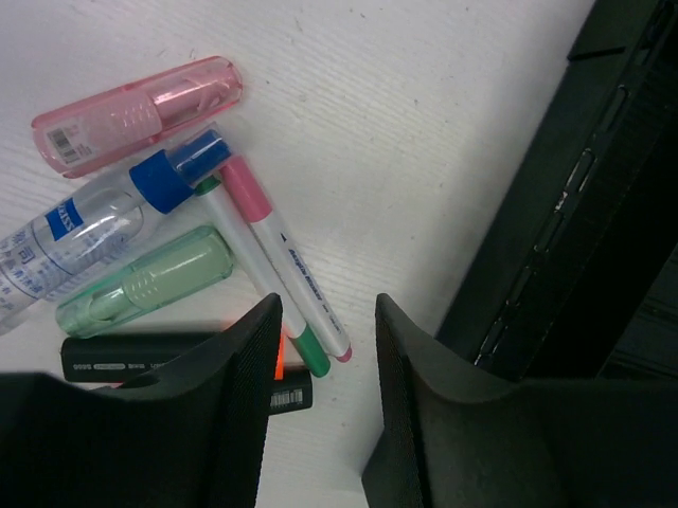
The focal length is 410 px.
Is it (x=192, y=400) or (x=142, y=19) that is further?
(x=142, y=19)

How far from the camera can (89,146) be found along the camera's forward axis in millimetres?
166

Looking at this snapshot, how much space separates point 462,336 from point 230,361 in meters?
0.151

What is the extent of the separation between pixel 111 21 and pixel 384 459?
257 mm

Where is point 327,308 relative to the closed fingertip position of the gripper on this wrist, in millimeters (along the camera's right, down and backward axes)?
(-1, 3, -70)

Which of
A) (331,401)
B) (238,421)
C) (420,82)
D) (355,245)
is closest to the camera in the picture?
(238,421)

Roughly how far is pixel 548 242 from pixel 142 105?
0.593ft

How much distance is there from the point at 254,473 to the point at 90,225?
4.64 inches

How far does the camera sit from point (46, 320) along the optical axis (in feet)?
0.644

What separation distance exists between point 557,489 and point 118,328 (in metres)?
0.217

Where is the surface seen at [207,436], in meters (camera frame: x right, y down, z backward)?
(-0.024, 0.031, -0.072)

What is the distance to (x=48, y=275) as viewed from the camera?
0.545ft

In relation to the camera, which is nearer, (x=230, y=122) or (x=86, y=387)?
(x=230, y=122)

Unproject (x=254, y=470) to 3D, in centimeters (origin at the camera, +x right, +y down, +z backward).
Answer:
(-2.3, 5.5, -10.5)

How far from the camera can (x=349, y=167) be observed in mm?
202

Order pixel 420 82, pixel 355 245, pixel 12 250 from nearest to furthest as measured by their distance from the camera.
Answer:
pixel 12 250, pixel 420 82, pixel 355 245

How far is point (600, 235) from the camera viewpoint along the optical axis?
0.774ft

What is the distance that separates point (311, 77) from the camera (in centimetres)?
18.5

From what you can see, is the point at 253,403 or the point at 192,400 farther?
the point at 253,403

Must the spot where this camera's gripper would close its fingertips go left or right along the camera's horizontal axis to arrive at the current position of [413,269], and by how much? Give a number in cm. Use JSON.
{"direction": "right", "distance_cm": 4.5}

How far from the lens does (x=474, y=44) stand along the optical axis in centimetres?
19.5

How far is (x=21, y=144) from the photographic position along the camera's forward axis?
17.1cm

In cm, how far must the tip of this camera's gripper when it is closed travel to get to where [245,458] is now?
5.9

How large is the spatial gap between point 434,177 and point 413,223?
0.026m

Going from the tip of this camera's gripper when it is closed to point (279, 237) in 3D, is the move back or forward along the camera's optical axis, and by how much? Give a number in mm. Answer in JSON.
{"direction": "forward", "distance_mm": 51}

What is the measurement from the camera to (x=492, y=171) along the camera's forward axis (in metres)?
0.218

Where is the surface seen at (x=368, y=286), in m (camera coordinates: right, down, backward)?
(0.012, 0.016, -0.225)
